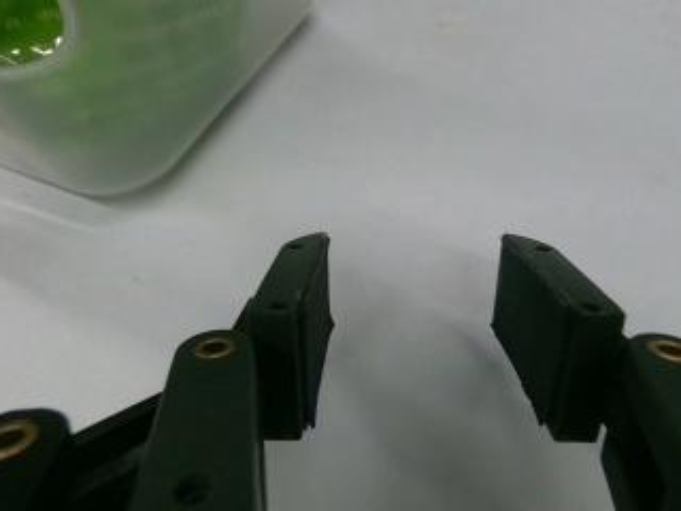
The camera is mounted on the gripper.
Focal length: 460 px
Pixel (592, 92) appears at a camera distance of 0.16 meters.
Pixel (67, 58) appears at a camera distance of 0.10 meters.
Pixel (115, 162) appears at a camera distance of 0.13 meters.
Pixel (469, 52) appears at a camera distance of 0.18 meters.
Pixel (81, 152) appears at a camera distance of 0.13 meters.
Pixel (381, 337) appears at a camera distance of 0.12 meters.
